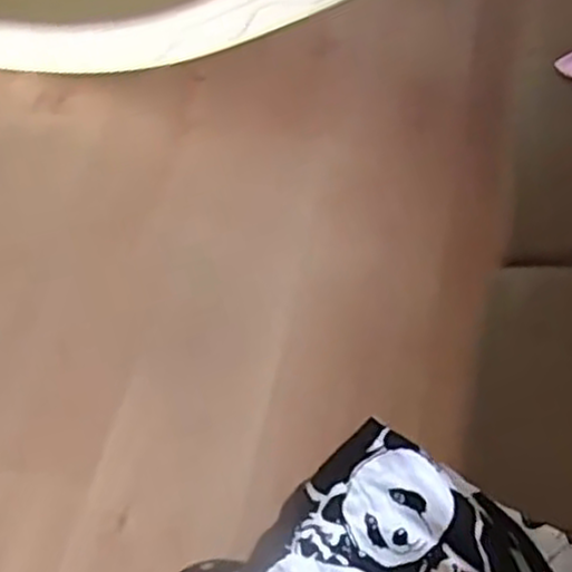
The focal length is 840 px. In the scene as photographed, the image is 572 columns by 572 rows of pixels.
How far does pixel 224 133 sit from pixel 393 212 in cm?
30.9

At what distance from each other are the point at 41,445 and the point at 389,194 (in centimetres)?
60.8

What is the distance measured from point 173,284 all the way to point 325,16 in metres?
0.627

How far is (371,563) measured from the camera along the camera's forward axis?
464 millimetres

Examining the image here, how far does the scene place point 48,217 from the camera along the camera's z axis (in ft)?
4.320

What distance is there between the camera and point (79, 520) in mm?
1032

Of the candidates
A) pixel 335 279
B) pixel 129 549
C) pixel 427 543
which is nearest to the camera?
pixel 427 543

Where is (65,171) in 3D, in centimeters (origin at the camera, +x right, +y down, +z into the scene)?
(-34.9, -18.2, 136.1)

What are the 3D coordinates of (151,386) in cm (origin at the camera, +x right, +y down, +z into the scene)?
(-18.6, 13.9, 118.0)

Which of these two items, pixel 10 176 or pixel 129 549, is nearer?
pixel 129 549

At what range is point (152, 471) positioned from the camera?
106.2 cm

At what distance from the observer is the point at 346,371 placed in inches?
44.27

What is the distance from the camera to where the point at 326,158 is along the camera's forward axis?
4.328 feet

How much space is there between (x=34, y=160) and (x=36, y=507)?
1.896ft

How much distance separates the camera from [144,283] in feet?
4.215

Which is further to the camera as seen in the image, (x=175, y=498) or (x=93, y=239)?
(x=93, y=239)

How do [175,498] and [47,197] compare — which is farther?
[47,197]

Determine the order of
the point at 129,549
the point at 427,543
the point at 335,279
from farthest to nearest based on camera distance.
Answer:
1. the point at 335,279
2. the point at 129,549
3. the point at 427,543

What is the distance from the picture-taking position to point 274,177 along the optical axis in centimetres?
133.2

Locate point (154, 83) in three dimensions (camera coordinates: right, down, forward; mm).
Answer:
(-220, -341, 1430)

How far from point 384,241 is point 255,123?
0.294 meters

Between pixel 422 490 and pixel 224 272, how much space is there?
0.852m

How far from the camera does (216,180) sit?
1.342 meters
